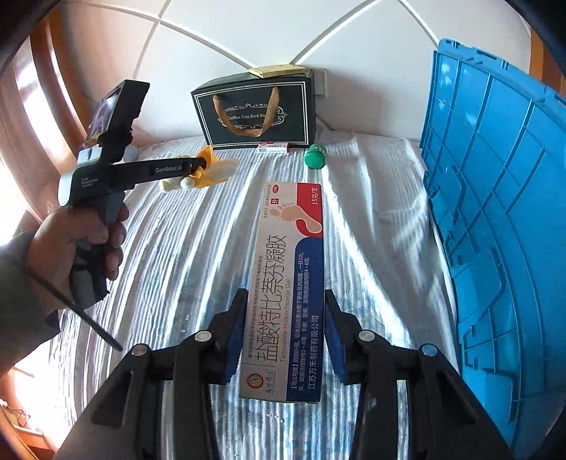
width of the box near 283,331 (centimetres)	4
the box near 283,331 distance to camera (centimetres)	10
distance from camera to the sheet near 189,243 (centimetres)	36
